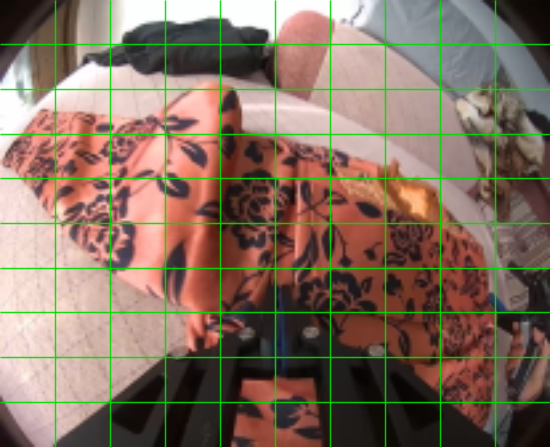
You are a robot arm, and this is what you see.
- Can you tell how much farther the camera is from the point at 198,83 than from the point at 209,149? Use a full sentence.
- The point at 198,83 is farther from the camera than the point at 209,149 by 12.4 centimeters.
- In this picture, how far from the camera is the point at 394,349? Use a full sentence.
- The distance from the camera to the point at 394,349 is 14.6 centimeters.
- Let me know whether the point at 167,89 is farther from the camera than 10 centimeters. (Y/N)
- Y.
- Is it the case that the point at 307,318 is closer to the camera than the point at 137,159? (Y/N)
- Y.
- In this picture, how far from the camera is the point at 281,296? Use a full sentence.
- Looking through the camera, the point at 281,296 is about 10.5 centimeters away.
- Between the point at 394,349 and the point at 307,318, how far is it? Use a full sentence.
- The vector from the point at 307,318 to the point at 394,349 has a length of 12.5 centimeters.
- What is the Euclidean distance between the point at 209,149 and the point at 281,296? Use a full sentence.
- The distance separating the point at 209,149 and the point at 281,296 is roughly 10.3 centimeters.
